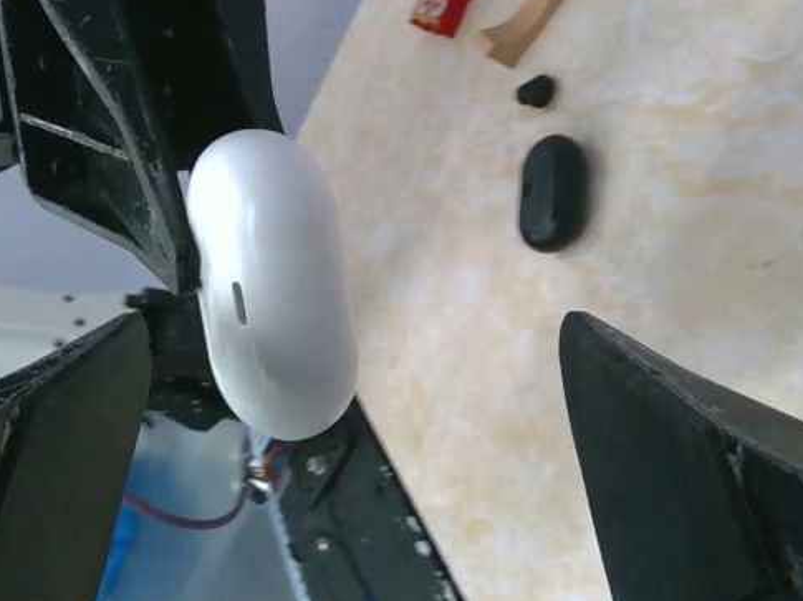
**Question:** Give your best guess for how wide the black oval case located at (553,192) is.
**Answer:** About 0.04 m

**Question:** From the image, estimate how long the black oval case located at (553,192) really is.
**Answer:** About 0.06 m

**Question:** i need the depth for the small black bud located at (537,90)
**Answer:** About 0.43 m

